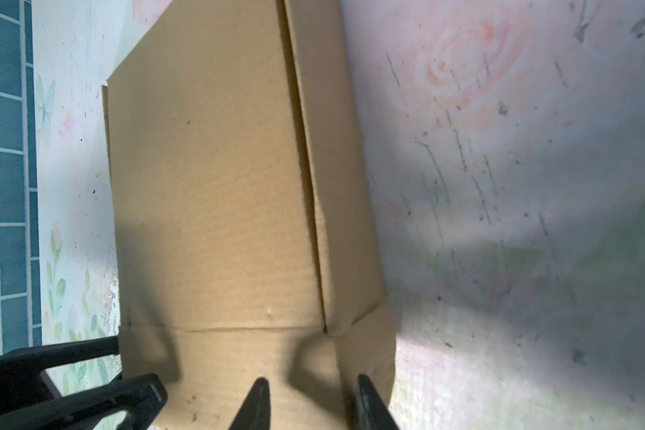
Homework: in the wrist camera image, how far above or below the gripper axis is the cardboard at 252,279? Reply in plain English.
About 2.1 centimeters up.
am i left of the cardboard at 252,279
no
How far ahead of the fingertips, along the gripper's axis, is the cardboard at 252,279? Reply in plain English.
About 3.1 centimeters, forward only.
